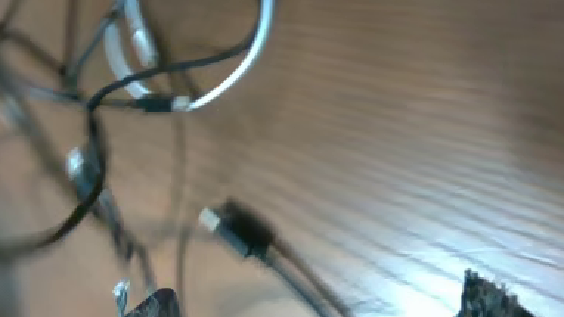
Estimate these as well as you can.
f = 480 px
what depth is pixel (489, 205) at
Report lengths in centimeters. About 15.8 cm
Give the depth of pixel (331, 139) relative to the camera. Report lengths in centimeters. About 19.8 cm
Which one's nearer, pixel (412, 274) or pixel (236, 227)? Pixel (412, 274)
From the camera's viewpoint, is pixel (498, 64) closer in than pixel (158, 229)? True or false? True
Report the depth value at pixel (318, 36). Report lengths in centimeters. About 20.3 cm
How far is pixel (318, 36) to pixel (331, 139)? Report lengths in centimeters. About 4.4 cm
